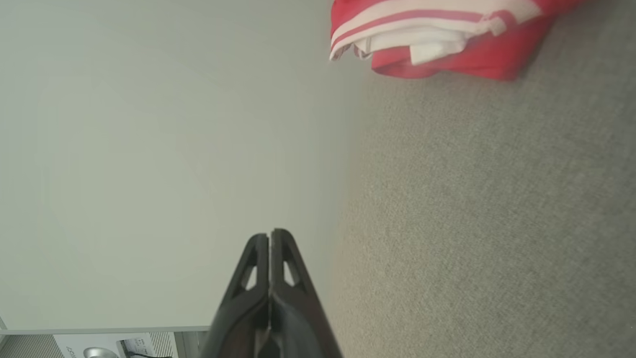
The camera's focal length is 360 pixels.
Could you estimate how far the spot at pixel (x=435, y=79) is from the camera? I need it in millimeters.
263 mm
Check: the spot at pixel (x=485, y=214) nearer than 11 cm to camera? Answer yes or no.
no
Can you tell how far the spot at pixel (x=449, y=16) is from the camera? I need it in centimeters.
17.8 cm
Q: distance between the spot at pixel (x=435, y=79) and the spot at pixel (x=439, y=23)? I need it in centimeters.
8.1 cm
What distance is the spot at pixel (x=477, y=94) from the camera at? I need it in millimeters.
219 mm
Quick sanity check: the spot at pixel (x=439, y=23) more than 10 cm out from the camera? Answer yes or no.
yes
